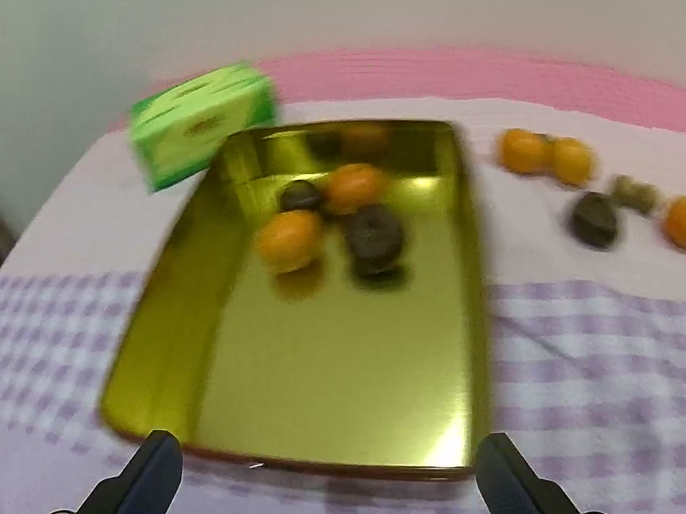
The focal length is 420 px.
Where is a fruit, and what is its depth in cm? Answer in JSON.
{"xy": [289, 242], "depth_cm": 24.7}
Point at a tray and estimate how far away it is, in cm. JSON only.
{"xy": [316, 368], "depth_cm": 22.9}
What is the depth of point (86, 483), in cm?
20.4
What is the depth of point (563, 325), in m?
0.212
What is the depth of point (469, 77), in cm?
41.6
